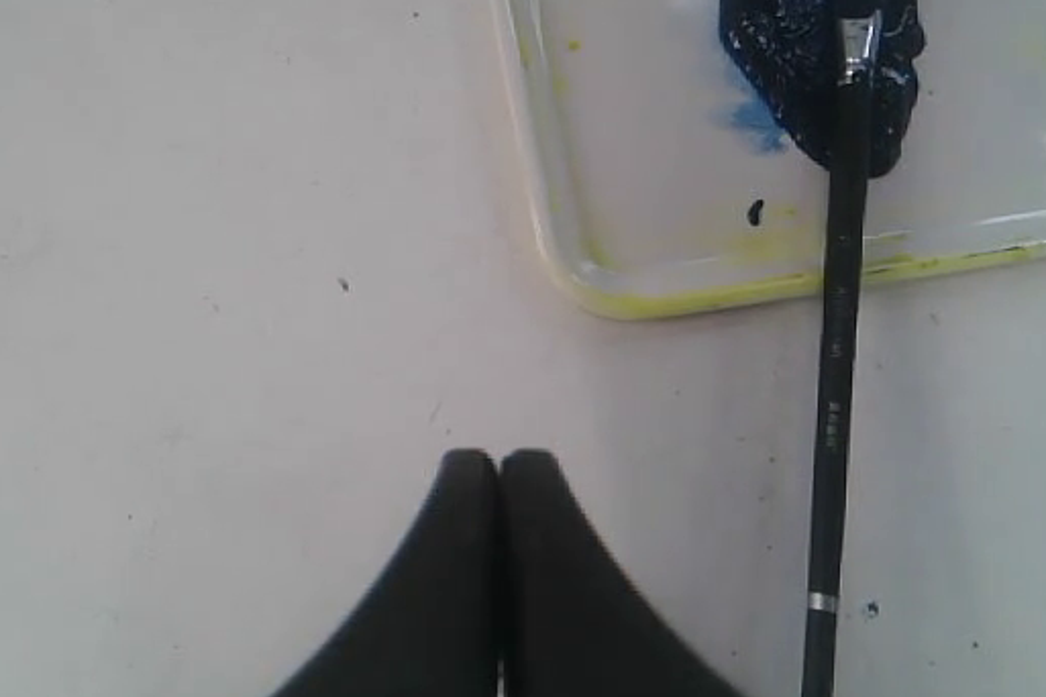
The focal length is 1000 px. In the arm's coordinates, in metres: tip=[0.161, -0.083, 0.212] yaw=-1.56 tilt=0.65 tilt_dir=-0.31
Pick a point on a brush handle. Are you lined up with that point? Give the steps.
Brush handle: at (847, 198)
Spot straight below the gripper: (336, 516)
Offset right in the image ≈ 0.173 m
Offset up in the image ≈ 0.109 m
Image right, in the arm's axes = (cos(yaw), sin(yaw)) = (cos(-1.56), sin(-1.56)) = (0.011, -1.000)
Image up, in the arm's axes = (-sin(yaw), cos(yaw)) = (1.000, 0.011)
Move = offset right × image right + offset up × image up = 0.173 × (0.011, -1.000) + 0.109 × (1.000, 0.011) = (0.111, -0.172) m
New position = tip + move = (0.161, -0.083) + (0.111, -0.172) = (0.272, -0.255) m
Length of the move = √(0.111² + (-0.172)²) = 0.205 m
Lined up (within 0.02 m)? 0.205 ≥ 0.02, so no
